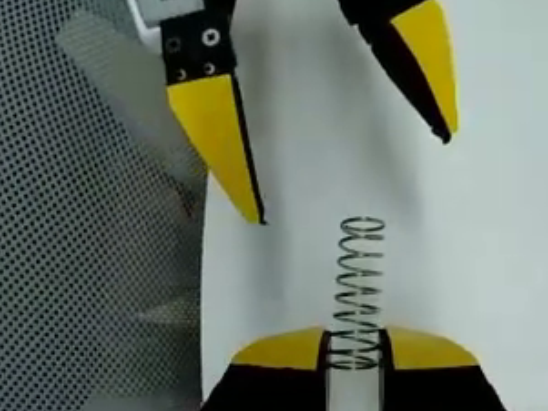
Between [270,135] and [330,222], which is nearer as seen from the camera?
[330,222]

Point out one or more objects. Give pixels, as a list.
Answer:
- spring [359, 277]

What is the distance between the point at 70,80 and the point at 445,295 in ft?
0.768

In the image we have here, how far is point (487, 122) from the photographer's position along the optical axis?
0.189 m

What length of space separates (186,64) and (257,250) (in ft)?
0.379

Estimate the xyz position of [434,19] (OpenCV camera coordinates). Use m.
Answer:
(0.054, -0.064, 0.113)

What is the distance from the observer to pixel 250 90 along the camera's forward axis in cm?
23.3

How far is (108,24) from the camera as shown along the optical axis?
0.683 feet

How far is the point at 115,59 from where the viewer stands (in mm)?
222

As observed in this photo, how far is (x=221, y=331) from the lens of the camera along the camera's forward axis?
0.197 metres

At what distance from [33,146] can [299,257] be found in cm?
15.5

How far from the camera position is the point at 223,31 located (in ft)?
0.358

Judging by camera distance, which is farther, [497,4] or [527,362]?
[497,4]

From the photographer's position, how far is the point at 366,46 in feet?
0.727

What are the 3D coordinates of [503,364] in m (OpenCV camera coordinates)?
(0.108, 0.083, 0.155)

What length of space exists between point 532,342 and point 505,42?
18.5cm

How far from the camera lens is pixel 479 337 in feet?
0.532

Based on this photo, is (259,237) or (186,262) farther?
(186,262)
